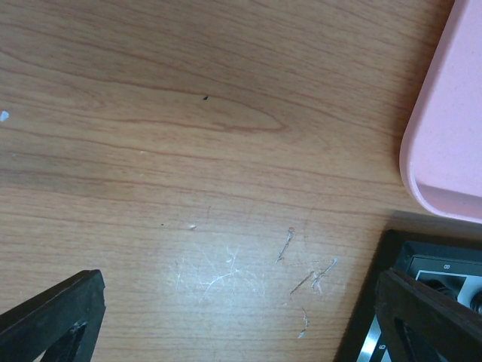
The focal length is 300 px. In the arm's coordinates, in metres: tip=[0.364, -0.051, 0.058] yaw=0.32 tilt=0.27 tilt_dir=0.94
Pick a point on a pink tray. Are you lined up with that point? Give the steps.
Pink tray: pixel (440, 154)
Where the gripper would land: (219, 230)
Gap right in the image ≈ 0.114 m
Gap up in the image ≈ 0.032 m
Image right, in the arm's axes = (cos(yaw), sin(yaw)) = (cos(0.32), sin(0.32)) = (0.949, 0.315)
Image up, in the arm's axes = (-sin(yaw), cos(yaw)) = (-0.315, 0.949)
Move = gap right × image right + gap up × image up = 0.114 × (0.949, 0.315) + 0.032 × (-0.315, 0.949) = (0.098, 0.066) m
New position = tip + move = (0.364, -0.051) + (0.098, 0.066) = (0.462, 0.015) m
Distance to move = √(0.098² + 0.066²) = 0.118 m
Lined up (within 0.02 m)? 0.118 ≥ 0.02, so no
